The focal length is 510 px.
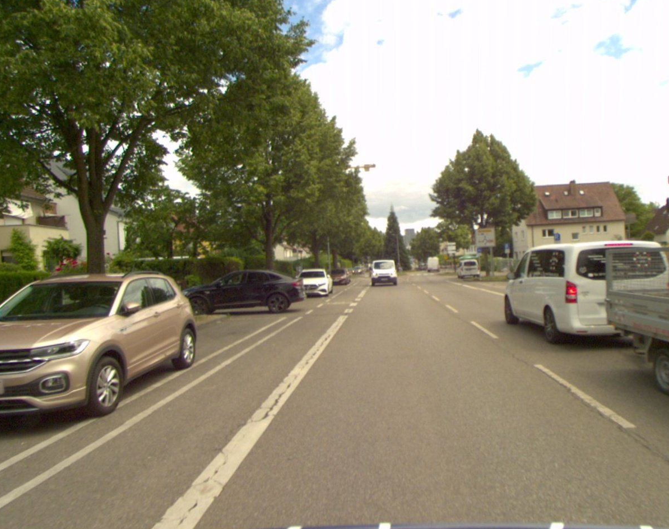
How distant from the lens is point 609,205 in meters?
71.8

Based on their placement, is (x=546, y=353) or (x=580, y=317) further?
(x=546, y=353)

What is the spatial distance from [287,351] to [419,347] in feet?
8.73

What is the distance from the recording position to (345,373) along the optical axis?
7954 millimetres

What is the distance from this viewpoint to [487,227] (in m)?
43.7

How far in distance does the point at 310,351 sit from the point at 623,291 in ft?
19.1

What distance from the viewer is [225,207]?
2581 cm

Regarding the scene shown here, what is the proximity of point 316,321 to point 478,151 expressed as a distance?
30.8 meters

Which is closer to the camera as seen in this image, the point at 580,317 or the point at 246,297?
the point at 580,317

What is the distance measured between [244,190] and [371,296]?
26.7 ft

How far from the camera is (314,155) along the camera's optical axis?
1001 inches

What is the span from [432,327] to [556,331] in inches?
181

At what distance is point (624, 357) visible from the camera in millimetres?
6781

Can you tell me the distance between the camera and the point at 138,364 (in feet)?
21.2

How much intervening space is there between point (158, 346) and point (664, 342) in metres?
6.28

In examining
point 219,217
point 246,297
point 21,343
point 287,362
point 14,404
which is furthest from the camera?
point 219,217

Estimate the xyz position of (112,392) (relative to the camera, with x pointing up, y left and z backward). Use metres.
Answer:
(-1.45, 2.46, -6.06)

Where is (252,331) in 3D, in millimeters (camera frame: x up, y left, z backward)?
(-1789, 2091, -13898)

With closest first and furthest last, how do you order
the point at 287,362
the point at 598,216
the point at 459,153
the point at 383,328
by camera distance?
the point at 287,362 < the point at 383,328 < the point at 459,153 < the point at 598,216

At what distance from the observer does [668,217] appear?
242 feet

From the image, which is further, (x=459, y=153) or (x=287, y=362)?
(x=459, y=153)

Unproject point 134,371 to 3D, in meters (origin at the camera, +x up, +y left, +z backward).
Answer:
(-1.32, 2.41, -6.57)

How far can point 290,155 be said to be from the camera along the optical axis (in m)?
24.9
